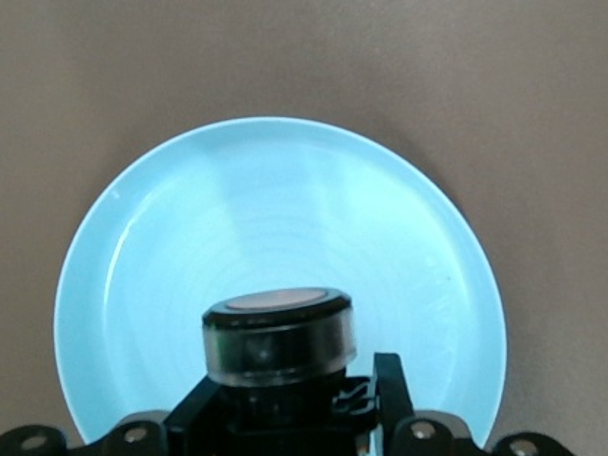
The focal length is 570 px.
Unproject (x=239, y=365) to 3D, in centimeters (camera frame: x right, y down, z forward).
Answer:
(-1.4, 2.9, 12.5)

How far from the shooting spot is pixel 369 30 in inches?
8.83

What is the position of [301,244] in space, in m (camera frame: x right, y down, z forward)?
(-0.001, 0.007, 0.241)

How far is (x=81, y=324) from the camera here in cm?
25.2

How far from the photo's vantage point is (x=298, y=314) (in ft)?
0.414

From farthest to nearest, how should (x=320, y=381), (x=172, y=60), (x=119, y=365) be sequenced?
(x=119, y=365) > (x=172, y=60) > (x=320, y=381)

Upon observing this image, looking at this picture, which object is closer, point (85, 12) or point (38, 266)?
point (85, 12)

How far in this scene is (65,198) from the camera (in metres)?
0.257

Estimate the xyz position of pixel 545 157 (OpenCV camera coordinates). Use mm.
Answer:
(98, -28, 222)

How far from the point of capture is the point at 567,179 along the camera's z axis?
22.3cm

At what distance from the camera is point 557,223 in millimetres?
226

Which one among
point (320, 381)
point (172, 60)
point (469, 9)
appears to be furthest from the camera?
point (172, 60)

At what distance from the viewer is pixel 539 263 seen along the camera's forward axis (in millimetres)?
230

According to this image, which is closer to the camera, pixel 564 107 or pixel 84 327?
pixel 564 107

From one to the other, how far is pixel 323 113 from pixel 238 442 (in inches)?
5.70

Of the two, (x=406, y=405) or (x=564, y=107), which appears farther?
(x=564, y=107)

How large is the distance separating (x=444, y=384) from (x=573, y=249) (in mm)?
77

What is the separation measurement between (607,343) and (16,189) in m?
0.264

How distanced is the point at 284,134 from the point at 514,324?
0.124m

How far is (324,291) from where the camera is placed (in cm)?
14.5

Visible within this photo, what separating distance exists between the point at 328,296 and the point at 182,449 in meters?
0.045

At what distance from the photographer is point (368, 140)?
23.2 centimetres

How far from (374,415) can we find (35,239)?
19.2 cm
